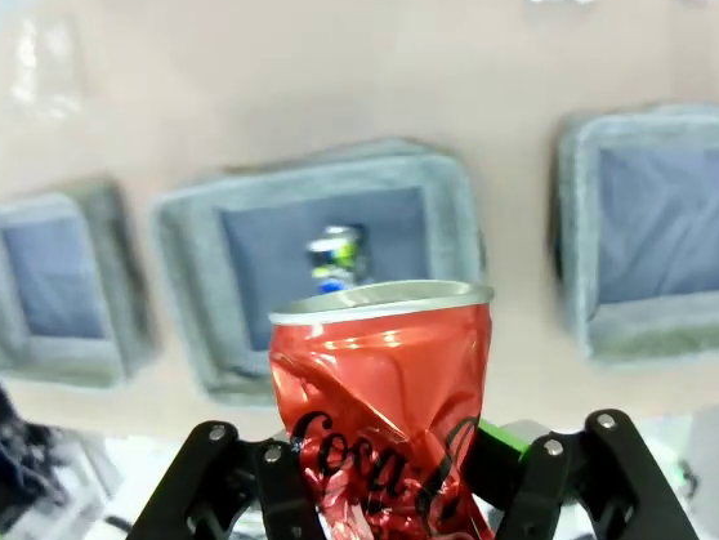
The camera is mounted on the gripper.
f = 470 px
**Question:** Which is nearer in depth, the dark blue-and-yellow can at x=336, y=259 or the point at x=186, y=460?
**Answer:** the point at x=186, y=460

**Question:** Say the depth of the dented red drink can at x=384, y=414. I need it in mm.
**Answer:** 99 mm

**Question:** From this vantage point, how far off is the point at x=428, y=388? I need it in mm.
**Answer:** 100 mm

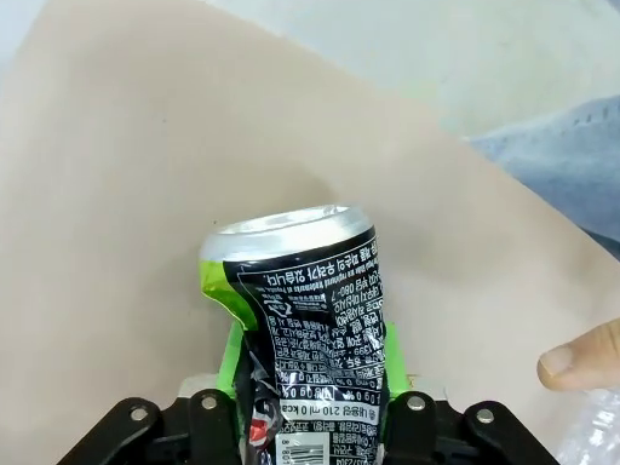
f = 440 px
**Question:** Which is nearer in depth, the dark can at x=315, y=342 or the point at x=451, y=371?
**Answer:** the dark can at x=315, y=342

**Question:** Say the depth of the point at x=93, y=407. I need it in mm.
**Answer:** 152 mm

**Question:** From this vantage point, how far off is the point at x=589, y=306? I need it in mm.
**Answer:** 181 mm

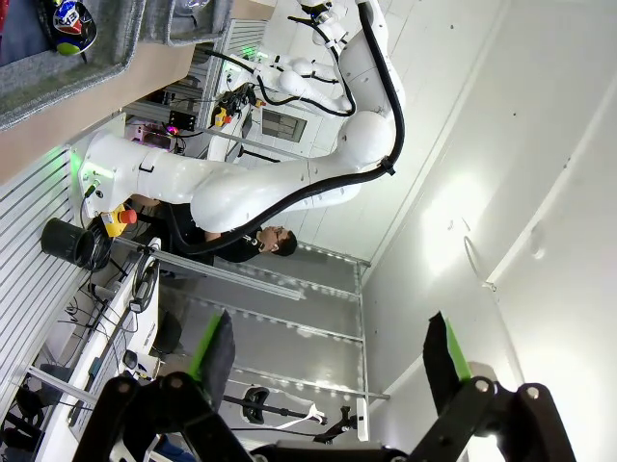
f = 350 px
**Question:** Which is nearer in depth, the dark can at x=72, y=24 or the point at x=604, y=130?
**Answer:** the dark can at x=72, y=24

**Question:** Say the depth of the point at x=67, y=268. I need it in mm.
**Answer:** 701 mm

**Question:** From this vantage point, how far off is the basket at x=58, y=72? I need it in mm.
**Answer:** 301 mm

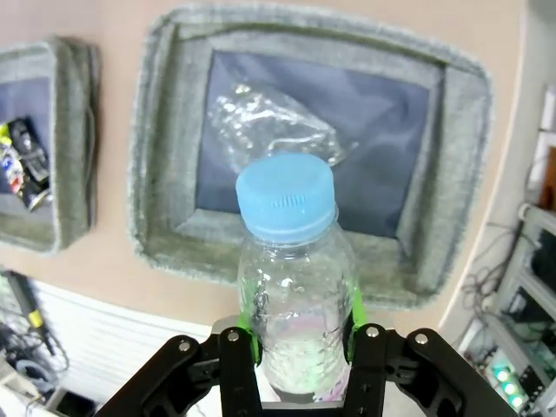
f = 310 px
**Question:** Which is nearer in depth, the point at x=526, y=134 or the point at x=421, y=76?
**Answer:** the point at x=421, y=76

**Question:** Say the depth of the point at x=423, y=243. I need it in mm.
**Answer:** 280 mm

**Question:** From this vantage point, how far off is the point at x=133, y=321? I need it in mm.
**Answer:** 566 mm

